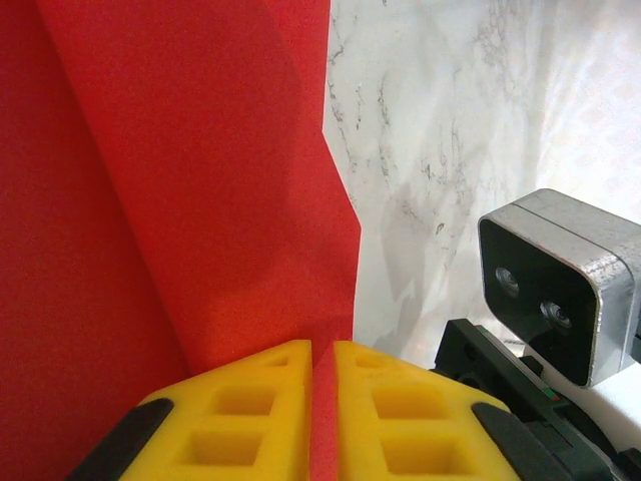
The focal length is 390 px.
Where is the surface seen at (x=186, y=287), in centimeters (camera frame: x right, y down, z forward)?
(-2.4, 0.9, 7.2)

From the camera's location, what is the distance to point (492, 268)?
122 mm

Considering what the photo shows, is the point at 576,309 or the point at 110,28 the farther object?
the point at 576,309

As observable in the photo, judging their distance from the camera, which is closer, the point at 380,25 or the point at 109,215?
the point at 109,215

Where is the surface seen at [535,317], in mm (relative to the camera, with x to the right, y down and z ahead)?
(63, 23, 113)

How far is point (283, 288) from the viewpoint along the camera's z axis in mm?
86

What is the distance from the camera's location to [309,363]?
0.273ft

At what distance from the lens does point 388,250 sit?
166mm

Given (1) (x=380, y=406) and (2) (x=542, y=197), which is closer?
(1) (x=380, y=406)

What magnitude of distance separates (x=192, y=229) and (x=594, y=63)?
715mm

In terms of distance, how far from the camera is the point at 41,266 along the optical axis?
0.053 meters

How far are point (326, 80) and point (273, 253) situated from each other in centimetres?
5.7

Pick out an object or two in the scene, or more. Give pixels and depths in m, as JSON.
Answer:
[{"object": "red paper", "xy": [190, 180], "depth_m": 0.067}]

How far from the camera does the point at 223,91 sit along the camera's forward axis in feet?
0.223

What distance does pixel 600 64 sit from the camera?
574 millimetres

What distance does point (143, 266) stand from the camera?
2.69 inches

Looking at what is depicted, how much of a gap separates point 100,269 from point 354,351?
50 millimetres

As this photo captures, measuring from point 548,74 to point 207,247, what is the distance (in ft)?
2.321
